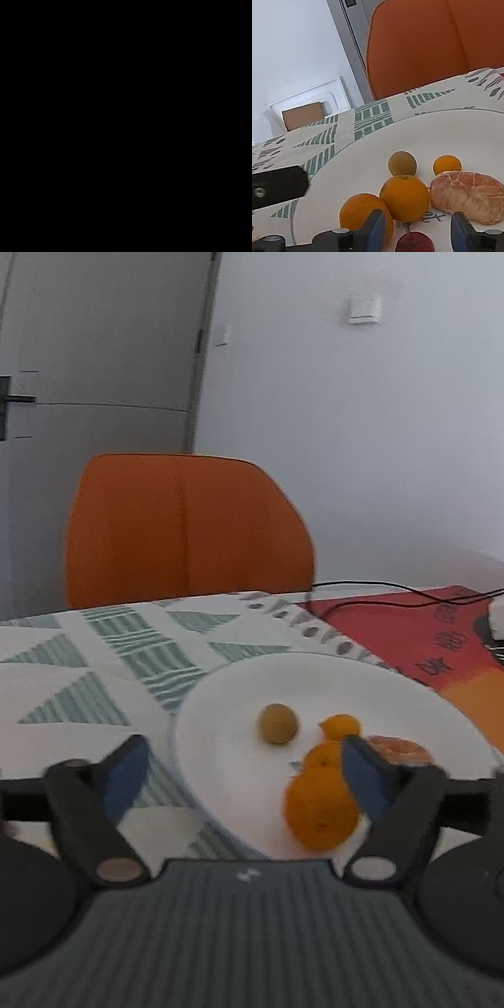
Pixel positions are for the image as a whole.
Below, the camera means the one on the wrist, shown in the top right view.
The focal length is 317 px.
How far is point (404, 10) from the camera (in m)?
0.720
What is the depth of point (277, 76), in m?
1.631
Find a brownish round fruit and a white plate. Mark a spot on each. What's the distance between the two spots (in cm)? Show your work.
Brownish round fruit: at (402, 162), depth ≈ 28.5 cm
White plate: at (501, 134), depth ≈ 26.6 cm
Difference across the image ≈ 8.9 cm
Depth difference = 28.5 − 26.6 = 1.9 cm
Total distance = √(difference across the image² + depth difference²) = √(8.9² + 1.9²) = 9.1 cm
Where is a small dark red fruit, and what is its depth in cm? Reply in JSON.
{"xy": [414, 250], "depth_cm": 19.2}
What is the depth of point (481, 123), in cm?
28.7
